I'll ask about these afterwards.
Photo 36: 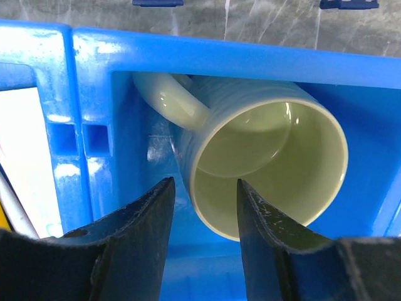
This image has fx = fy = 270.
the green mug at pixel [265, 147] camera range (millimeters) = 223
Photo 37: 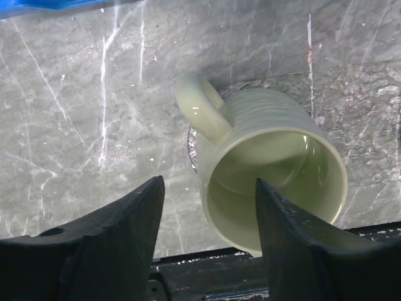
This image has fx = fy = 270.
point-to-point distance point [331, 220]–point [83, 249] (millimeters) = 152
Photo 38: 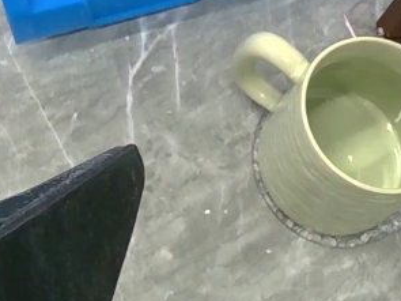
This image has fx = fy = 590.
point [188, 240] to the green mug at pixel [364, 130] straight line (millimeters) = 139
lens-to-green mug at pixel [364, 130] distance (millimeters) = 396
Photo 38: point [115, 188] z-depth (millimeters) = 138
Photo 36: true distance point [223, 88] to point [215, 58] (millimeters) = 50
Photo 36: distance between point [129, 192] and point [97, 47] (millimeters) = 84
